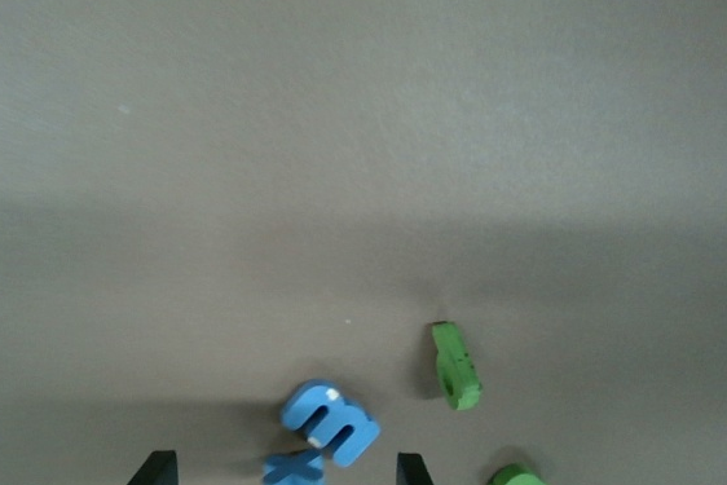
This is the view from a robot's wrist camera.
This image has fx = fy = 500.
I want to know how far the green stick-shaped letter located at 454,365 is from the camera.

about 0.190 m

